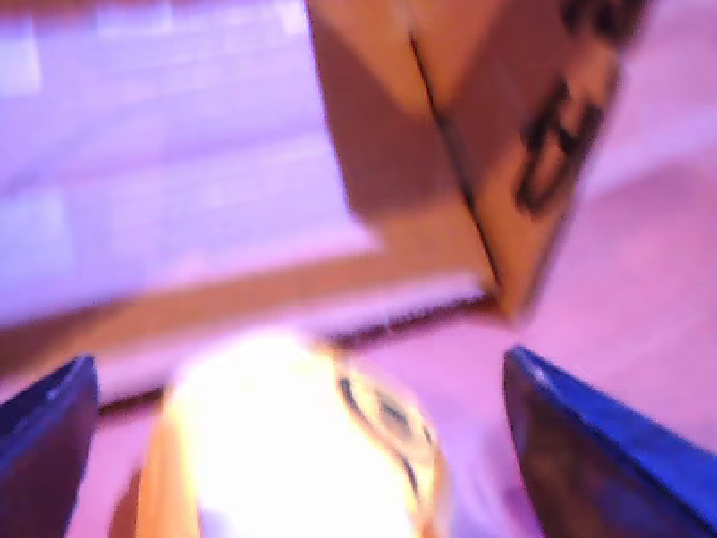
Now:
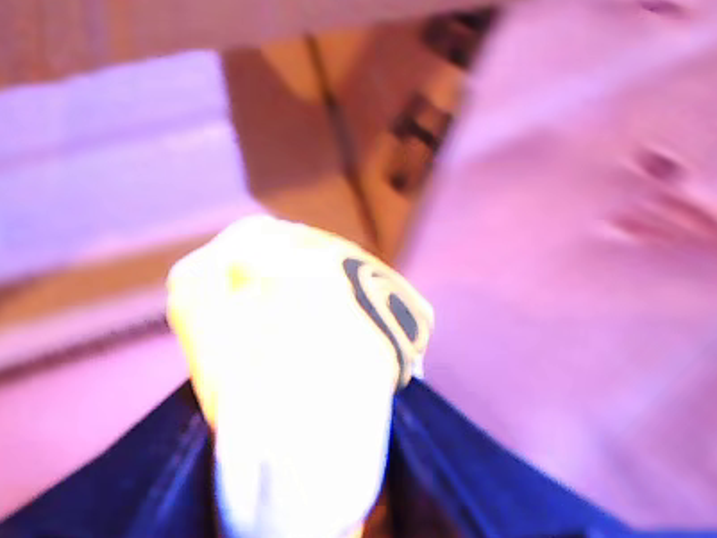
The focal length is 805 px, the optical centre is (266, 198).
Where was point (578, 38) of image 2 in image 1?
[707, 73]
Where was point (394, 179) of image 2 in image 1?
[523, 199]
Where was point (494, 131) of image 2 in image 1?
[623, 165]
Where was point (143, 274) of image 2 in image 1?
[230, 302]
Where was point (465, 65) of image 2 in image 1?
[618, 40]
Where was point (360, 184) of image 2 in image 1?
[478, 210]
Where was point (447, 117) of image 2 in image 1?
[594, 113]
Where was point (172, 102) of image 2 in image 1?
[264, 114]
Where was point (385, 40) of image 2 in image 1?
[511, 30]
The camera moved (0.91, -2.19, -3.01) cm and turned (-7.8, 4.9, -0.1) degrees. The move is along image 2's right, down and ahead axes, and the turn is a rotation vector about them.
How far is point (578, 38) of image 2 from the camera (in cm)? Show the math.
In image 1: (707, 73)
Lens distortion: small
Without the rotation = (707, 73) rotated by (7.8, -4.9, 0.1) degrees = (633, -34)
Parallax in y = -34 - 38 = -72 px
Pixels from centre = -34 - 198 = -232 px
Depth = (focal length * move down - pixels from centre * move ahead) / parallax = (805 * (-2.19) - (-232) * (-3.01)) / (-72) = (-1762.95 - 698.32) / (-72) = -2461.27 / (-72) = 34.2 cm
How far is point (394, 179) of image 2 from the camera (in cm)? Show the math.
In image 1: (523, 199)
Lens distortion: small
Without the rotation = (523, 199) rotated by (7.8, -4.9, 0.1) degrees = (451, 90)
Parallax in y = 90 - 179 = -89 px
Pixels from centre = 90 - 198 = -108 px
Depth = (focal length * move down - pixels from centre * move ahead) / parallax = (805 * (-2.19) - (-108) * (-3.01)) / (-89) = (-1762.95 - 325.08) / (-89) = -2088.03 / (-89) = 23.5 cm
